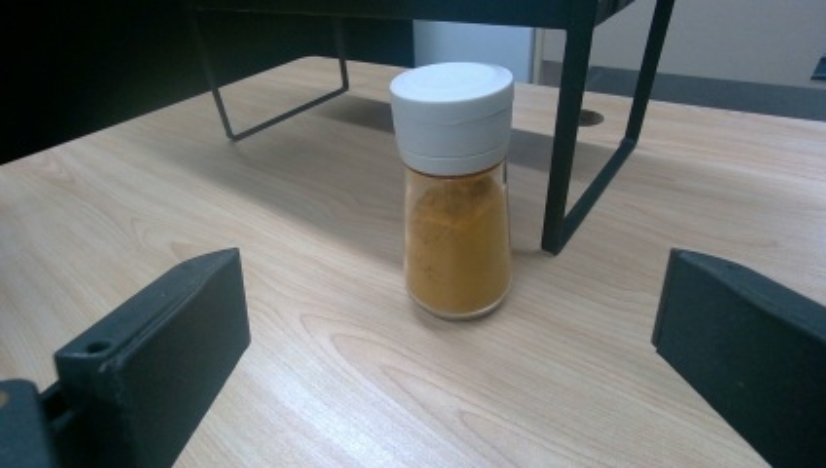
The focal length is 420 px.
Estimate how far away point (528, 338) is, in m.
0.266
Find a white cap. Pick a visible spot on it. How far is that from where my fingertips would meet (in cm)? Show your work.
Where the fingertips would meet: pixel (445, 266), depth ≈ 11.2 cm
White cap: pixel (450, 98), depth ≈ 19.6 cm
Forward = object depth − fingertip depth = 19.6 − 11.2 = 8.4 cm
Right of the fingertips ≈ 0.9 cm
Down from the fingertips ≈ -7.2 cm
Total distance = √(forward² + right² + down²) = √(8.4² + 0.9² + (-7.2)²) = 11.1 cm
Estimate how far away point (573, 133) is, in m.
0.261
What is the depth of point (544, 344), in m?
0.262
